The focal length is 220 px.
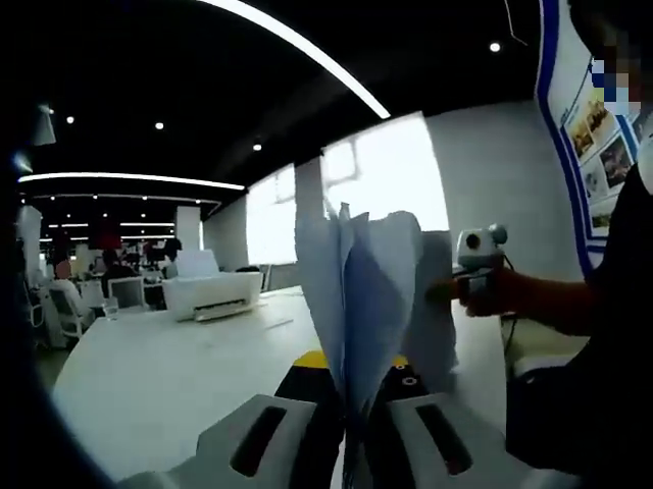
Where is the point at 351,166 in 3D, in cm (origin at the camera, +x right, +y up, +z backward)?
(9.6, 111.7, -293.1)

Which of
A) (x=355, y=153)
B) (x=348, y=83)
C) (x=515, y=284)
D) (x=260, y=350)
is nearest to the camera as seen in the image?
(x=515, y=284)

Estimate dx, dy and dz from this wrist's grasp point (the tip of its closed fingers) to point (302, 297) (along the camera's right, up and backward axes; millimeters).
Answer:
(-200, -204, -875)

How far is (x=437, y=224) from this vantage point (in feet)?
7.461

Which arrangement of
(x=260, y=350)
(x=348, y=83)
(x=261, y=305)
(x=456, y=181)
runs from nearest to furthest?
(x=260, y=350)
(x=261, y=305)
(x=348, y=83)
(x=456, y=181)

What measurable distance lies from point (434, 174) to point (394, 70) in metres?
1.329

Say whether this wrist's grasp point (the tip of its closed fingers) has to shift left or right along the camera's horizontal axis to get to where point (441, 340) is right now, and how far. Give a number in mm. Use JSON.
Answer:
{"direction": "right", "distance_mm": 126}

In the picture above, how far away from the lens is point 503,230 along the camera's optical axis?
27.8 cm

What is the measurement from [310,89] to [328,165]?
1.293m

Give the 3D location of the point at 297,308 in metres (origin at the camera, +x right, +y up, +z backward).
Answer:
(-0.180, -0.241, -0.784)

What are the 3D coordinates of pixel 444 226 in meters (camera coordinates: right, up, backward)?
(1.111, 0.205, -2.225)

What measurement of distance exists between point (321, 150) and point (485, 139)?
242.3 centimetres

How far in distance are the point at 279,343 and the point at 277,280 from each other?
63.62 inches

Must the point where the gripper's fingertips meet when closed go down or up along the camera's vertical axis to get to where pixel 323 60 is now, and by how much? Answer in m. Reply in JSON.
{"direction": "up", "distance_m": 1.583}

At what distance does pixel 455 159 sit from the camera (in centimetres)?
211.6

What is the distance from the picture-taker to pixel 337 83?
201.2 cm

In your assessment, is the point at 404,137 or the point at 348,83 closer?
the point at 348,83

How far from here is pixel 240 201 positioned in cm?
460.9

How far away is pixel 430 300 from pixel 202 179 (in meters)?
4.310

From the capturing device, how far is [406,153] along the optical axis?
246.0cm

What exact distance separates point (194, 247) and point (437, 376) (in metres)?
5.678

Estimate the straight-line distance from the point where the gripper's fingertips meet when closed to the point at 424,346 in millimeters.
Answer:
167

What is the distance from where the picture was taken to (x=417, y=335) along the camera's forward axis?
0.769ft

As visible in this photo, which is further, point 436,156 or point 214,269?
point 436,156

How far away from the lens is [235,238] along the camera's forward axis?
4679 mm

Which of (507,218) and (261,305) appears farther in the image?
(507,218)

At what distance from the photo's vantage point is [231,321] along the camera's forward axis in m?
0.608
